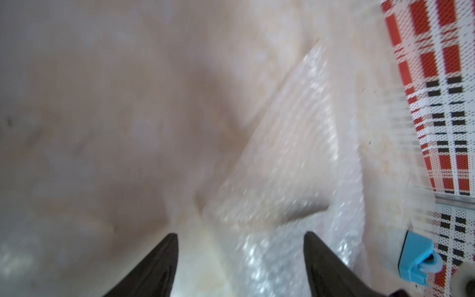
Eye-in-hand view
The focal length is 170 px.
Report fingertip-to-bubble wrap at <314, 166> range. In cm, please. Just the number. 12.8
